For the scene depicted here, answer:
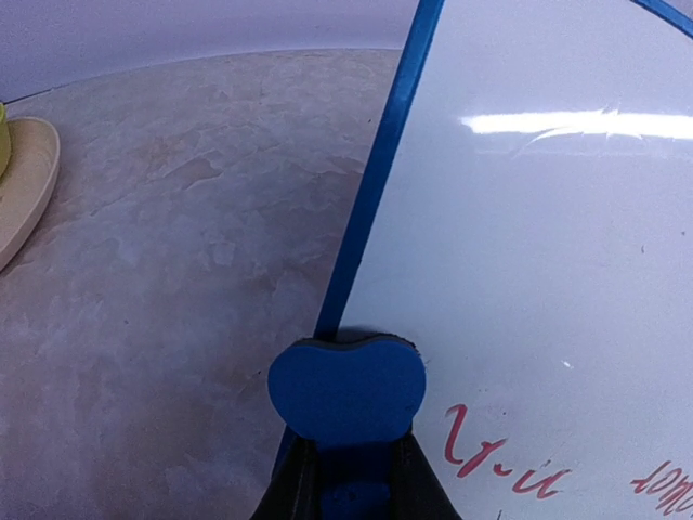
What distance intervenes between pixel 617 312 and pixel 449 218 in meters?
0.062

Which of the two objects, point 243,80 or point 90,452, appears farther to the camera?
point 243,80

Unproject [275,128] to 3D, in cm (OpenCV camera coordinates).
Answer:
(-5.8, -10.7, 29.3)

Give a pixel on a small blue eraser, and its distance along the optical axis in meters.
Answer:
(347,390), 0.087 meters

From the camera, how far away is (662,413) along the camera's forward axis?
0.315ft

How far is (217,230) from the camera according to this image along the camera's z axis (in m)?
0.231

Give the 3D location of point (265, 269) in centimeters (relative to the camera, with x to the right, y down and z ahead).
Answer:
(-4.7, 0.5, 21.9)

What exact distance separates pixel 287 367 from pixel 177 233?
17.2 cm

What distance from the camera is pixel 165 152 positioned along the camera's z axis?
0.878ft

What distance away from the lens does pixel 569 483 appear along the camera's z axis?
0.105m

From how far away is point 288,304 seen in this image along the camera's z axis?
8.17 inches

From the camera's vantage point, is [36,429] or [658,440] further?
[36,429]

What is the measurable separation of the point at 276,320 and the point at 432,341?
11.6cm

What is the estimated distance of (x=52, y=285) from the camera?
19.4 centimetres

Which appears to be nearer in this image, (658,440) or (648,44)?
(648,44)

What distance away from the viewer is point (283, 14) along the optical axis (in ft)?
1.225

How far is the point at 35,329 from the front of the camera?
17.6 centimetres

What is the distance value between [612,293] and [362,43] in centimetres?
43.5
